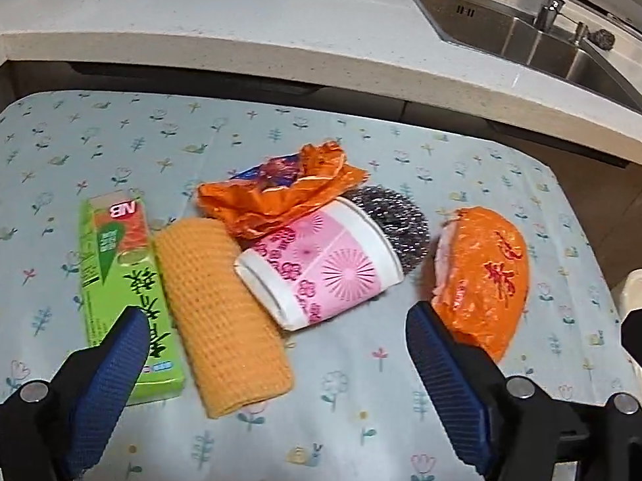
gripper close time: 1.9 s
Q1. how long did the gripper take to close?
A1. The gripper took 1.9 s to close.

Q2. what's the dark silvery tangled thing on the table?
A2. a metal scouring pad

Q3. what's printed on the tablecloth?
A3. It has small flowers, plants and snails on a pale blue background.

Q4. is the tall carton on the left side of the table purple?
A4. No, the carton on the left is green.

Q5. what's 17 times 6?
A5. 102

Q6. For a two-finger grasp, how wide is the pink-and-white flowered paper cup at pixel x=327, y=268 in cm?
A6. 9.3 cm

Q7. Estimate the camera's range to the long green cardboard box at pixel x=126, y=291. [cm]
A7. 23.8 cm

